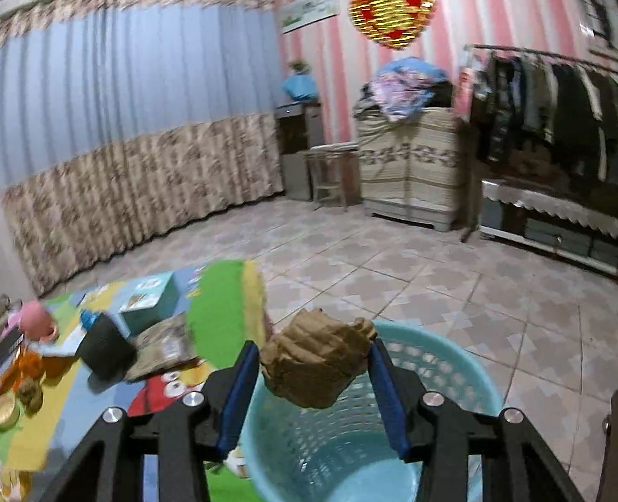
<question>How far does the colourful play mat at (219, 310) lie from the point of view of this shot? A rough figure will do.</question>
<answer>42 centimeters</answer>
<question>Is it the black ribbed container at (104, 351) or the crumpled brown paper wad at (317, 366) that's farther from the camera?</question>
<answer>The black ribbed container</answer>
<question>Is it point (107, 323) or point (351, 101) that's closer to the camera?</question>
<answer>Point (107, 323)</answer>
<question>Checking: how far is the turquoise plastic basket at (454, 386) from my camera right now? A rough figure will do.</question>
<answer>26 centimeters</answer>
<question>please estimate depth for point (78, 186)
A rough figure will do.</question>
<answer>170 centimeters</answer>
